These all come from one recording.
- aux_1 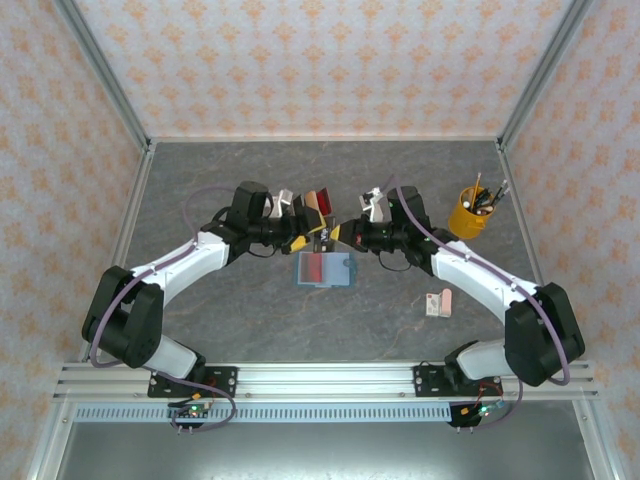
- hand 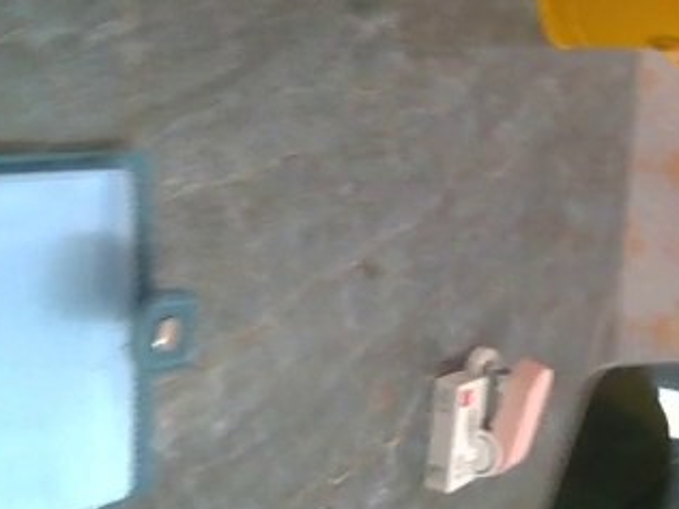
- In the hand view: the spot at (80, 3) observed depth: 23 cm
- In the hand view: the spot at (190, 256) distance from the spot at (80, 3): 8 cm
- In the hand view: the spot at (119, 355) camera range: 24 cm
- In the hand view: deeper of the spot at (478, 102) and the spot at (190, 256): the spot at (478, 102)
